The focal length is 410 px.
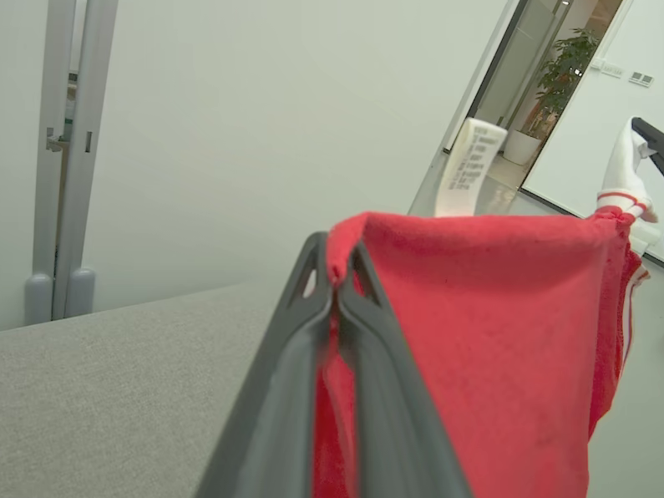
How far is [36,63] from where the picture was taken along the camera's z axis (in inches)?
20.24

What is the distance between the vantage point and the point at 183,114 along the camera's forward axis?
691 mm

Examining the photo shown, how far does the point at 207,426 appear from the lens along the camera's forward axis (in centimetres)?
40.6

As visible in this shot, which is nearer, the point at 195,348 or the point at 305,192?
the point at 195,348

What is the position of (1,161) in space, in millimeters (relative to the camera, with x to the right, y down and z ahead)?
(-473, -124, 551)

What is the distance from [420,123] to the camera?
1145 mm

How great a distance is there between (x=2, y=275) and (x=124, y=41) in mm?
425

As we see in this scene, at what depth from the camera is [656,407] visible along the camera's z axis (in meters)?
1.49

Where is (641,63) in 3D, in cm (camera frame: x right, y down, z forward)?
(246.9, -147.1, 313.4)

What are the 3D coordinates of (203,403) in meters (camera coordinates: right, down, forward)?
(-0.133, 0.159, 0.426)

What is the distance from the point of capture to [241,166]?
832 millimetres

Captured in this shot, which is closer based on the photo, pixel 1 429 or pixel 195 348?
pixel 1 429

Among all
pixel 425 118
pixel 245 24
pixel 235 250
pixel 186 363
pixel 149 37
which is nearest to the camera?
pixel 186 363

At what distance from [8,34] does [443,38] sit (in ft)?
3.02

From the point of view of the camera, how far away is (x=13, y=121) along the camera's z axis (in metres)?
0.53

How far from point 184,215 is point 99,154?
20.7cm

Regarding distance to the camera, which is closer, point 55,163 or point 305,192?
point 55,163

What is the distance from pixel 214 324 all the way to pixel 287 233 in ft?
1.72

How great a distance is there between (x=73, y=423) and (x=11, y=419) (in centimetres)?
5.0

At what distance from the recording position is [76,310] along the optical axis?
76.5cm

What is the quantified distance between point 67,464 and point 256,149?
63.6 centimetres

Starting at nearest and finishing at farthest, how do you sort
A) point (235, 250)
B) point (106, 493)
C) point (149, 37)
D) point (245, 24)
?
point (106, 493)
point (149, 37)
point (245, 24)
point (235, 250)

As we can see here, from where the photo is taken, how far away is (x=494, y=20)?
1.11 metres
